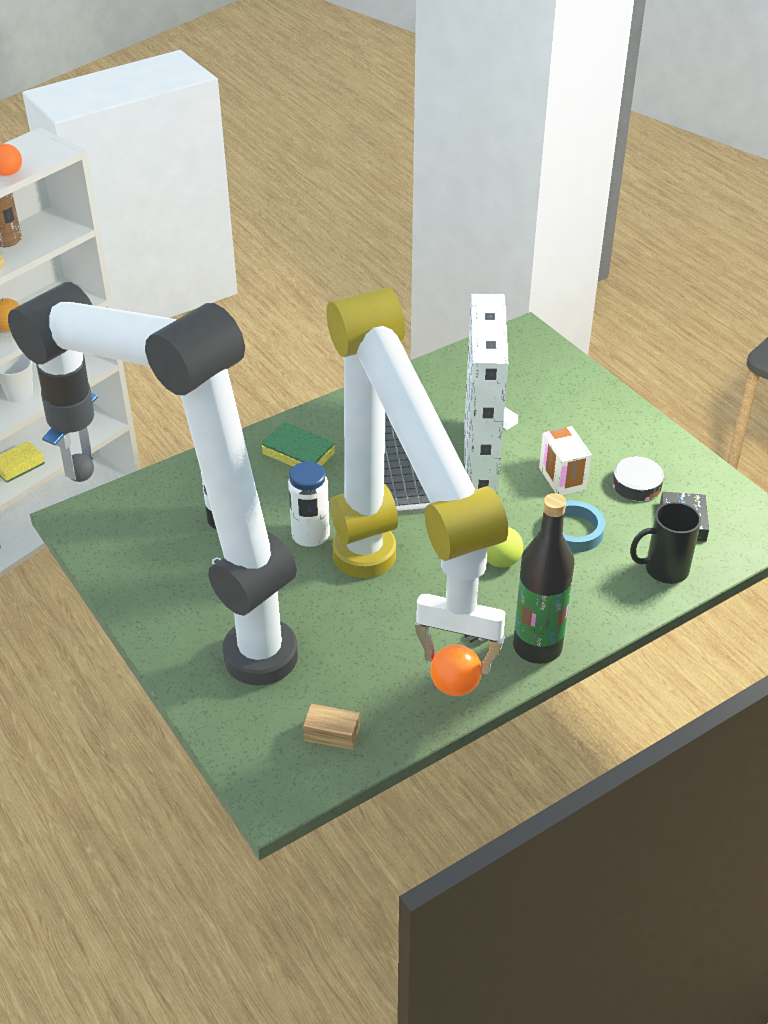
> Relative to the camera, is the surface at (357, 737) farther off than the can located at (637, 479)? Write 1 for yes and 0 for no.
0
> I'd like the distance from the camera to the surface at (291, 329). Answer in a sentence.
That's 3.96 m.
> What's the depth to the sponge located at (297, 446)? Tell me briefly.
Roughly 2.32 m.
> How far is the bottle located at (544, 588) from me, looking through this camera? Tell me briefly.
Approximately 1.88 m.
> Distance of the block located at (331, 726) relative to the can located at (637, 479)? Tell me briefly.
roughly 0.73 m
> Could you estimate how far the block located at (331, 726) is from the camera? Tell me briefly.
1.86 m or so.
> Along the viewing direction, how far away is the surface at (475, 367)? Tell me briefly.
Maybe 2.07 m.
